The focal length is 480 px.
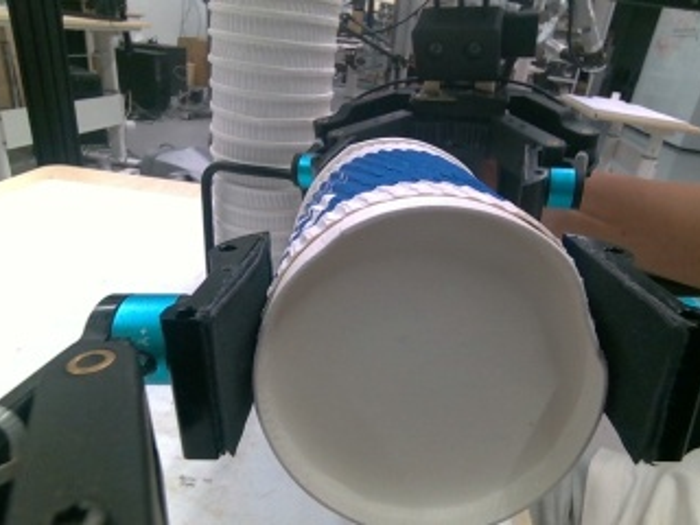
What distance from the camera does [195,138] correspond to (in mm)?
3336

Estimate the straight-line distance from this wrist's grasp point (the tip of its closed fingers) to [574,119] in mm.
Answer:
147

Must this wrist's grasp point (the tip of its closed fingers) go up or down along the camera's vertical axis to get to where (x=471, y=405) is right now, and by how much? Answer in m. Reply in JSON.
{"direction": "down", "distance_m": 0.017}

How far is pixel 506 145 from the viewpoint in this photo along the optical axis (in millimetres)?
213

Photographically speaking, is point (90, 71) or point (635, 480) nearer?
point (635, 480)

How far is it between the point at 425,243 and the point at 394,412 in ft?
0.10

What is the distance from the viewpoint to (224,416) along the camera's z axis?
77 mm

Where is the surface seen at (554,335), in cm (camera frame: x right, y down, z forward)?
(3.4, 1.2, 7.7)

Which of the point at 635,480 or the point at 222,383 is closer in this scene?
the point at 222,383

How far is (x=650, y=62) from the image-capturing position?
5.92 meters

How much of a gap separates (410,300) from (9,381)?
30.5 centimetres

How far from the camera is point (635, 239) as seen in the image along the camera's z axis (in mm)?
311

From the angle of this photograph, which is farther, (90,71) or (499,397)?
(90,71)

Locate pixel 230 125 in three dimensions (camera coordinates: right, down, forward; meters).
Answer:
(-0.071, -0.082, 0.288)

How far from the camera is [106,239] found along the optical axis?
467 mm

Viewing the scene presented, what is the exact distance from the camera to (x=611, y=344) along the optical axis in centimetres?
7.9

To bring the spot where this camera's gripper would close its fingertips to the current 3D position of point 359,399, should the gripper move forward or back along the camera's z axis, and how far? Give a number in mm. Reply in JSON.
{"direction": "back", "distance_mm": 32}

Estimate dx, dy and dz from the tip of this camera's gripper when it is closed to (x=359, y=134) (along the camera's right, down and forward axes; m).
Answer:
(-0.010, -0.067, 0.109)

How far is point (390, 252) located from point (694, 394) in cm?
4.9

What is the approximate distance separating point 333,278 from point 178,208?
521 millimetres

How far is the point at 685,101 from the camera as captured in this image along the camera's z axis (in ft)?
17.72

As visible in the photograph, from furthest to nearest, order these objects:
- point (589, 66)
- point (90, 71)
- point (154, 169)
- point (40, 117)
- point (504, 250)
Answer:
1. point (90, 71)
2. point (589, 66)
3. point (154, 169)
4. point (40, 117)
5. point (504, 250)

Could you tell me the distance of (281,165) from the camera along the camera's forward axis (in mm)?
292

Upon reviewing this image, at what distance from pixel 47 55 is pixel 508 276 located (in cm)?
146.0

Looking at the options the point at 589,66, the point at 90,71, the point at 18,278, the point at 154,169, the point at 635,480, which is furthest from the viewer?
the point at 90,71

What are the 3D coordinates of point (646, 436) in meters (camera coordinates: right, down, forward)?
(0.045, 0.026, 0.070)
